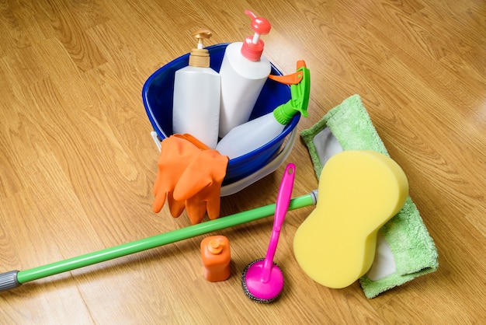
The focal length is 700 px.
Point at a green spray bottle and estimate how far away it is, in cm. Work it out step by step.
Pixel: (270, 120)
Edge pixels: (228, 156), (310, 79)
Size in pixels = sqrt((310 - 228)^2 + (156 - 79)^2) = 112 px
Physical size ≈ 20.5 cm
Depth = focal length * physical size / size in pixels = 700 * 20.5 / 112 = 128.1 cm
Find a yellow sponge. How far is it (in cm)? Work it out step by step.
Pixel: (349, 215)
Edge pixels: (317, 281), (380, 153)
Size in pixels = sqrt((380 - 317)^2 + (281 - 153)^2) = 143 px
Physical size ≈ 25.6 cm
Depth = focal length * physical size / size in pixels = 700 * 25.6 / 143 = 125.3 cm
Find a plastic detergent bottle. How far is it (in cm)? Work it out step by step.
Pixel: (244, 75)
Edge pixels: (225, 134), (259, 18)
Size in pixels = sqrt((259 - 225)^2 + (134 - 18)^2) = 121 px
Physical size ≈ 21.9 cm
Depth = focal length * physical size / size in pixels = 700 * 21.9 / 121 = 126.7 cm
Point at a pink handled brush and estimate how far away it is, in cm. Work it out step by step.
Pixel: (266, 269)
Edge pixels: (257, 302), (291, 163)
Size in pixels = sqrt((291 - 257)^2 + (302 - 163)^2) = 143 px
Physical size ≈ 26.7 cm
Depth = focal length * physical size / size in pixels = 700 * 26.7 / 143 = 130.7 cm
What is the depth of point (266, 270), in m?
1.30
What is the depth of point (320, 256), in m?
1.30
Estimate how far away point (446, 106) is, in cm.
158.8
